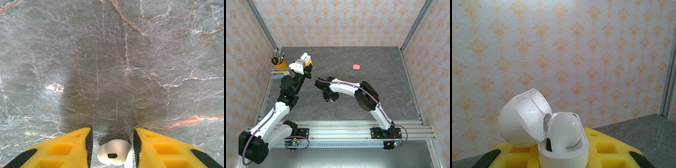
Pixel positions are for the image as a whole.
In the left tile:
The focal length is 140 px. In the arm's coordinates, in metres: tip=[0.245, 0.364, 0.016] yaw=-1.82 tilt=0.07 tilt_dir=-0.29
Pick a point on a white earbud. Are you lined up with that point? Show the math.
White earbud: pixel (114, 152)
Where the gripper would land: (114, 134)
Error right in the image ≈ 0.000 m
Error up in the image ≈ -0.005 m
Image right, in the arm's axes = (cos(yaw), sin(yaw)) = (cos(-1.82), sin(-1.82)) = (-0.247, -0.969)
Image up, in the arm's axes = (-sin(yaw), cos(yaw)) = (0.969, -0.247)
Move = error right * image right + error up * image up = 0.000 * (-0.247, -0.969) + (-0.005) * (0.969, -0.247) = (-0.005, 0.001) m
New position = tip + move = (0.245, 0.364) + (-0.005, 0.001) = (0.240, 0.365) m
Distance to move = sqrt((-0.005)^2 + 0.001^2) = 0.005 m
Lined up (within 0.02 m)? 0.005 < 0.02, so yes
